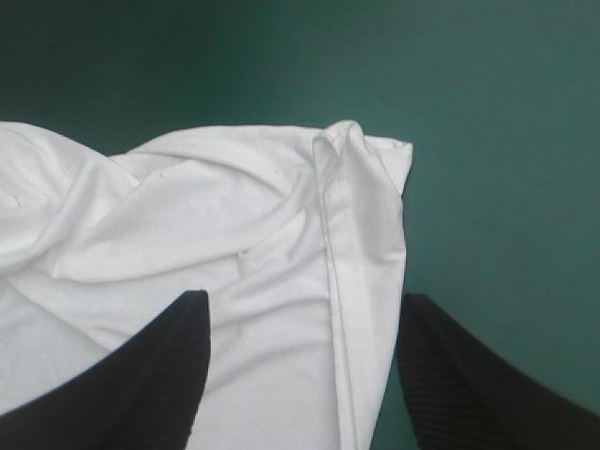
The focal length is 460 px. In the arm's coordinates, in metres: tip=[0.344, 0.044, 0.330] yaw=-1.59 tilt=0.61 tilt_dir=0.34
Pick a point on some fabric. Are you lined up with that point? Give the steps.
Fabric: at (277, 219)
Going straight down, the gripper lands at: (372, 308)
Gap right in the image ≈ -0.077 m
Gap up in the image ≈ 0.071 m
Image right, in the arm's axes = (cos(yaw), sin(yaw)) = (cos(-1.59), sin(-1.59)) = (-0.019, -1.000)
Image up, in the arm's axes = (-sin(yaw), cos(yaw)) = (1.000, -0.019)
Move = gap right · image right + gap up · image up = -0.077 · (-0.019, -1.000) + 0.071 · (1.000, -0.019) = (0.072, 0.076) m
Goal = tip + move = (0.344, 0.044) + (0.072, 0.076) = (0.416, 0.120) m
Length of the move = √(0.072² + 0.076²) = 0.105 m
Lined up (within 0.02 m)? 0.105 ≥ 0.02, so no
